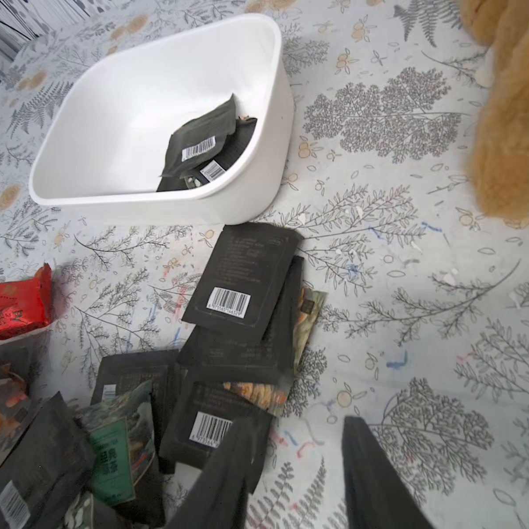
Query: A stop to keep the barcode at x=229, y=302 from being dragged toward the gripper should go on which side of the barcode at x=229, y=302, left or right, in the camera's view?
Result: right
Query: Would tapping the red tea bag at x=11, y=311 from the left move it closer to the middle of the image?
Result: yes
